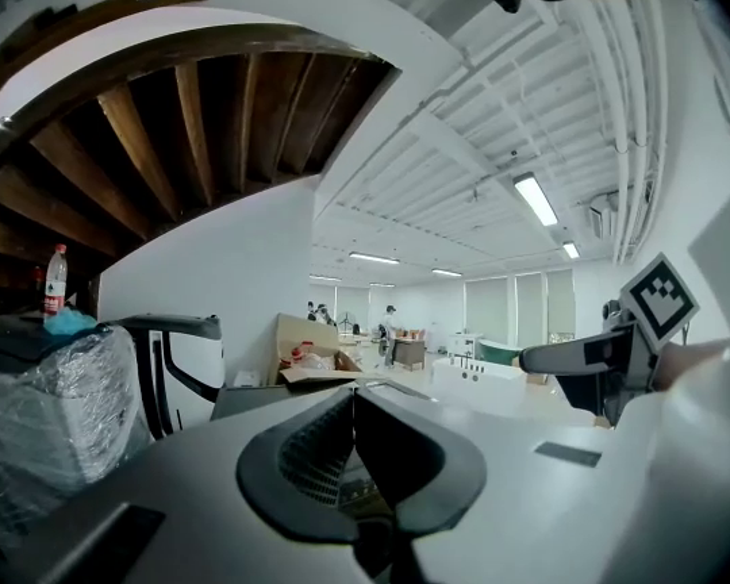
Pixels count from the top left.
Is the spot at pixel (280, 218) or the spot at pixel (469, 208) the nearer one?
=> spot at pixel (280, 218)
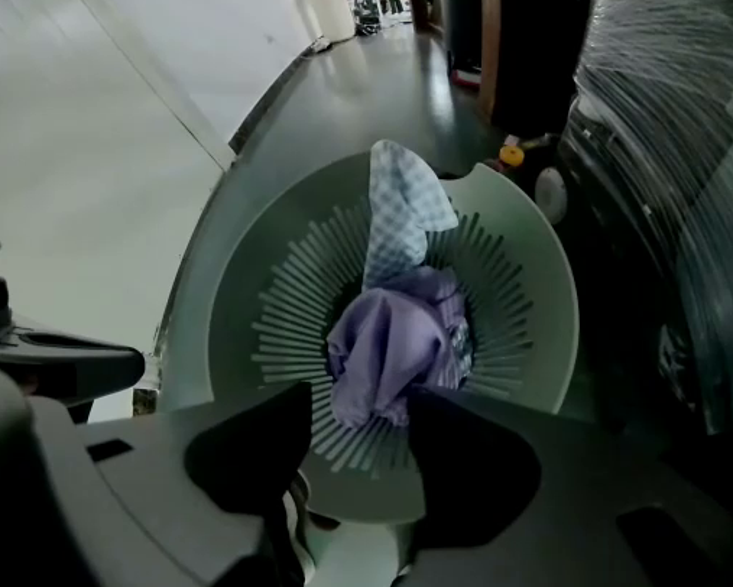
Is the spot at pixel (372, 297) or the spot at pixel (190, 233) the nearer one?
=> spot at pixel (372, 297)
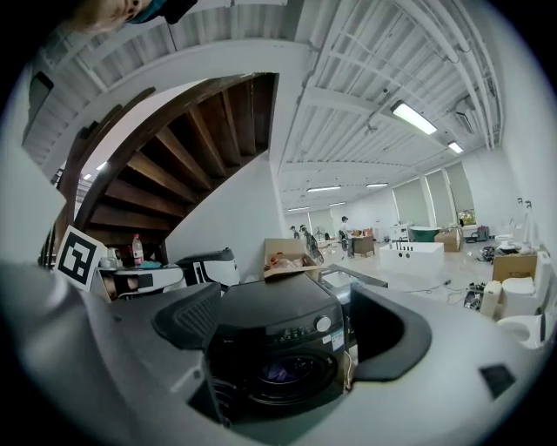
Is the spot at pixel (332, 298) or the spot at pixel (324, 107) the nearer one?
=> spot at pixel (332, 298)
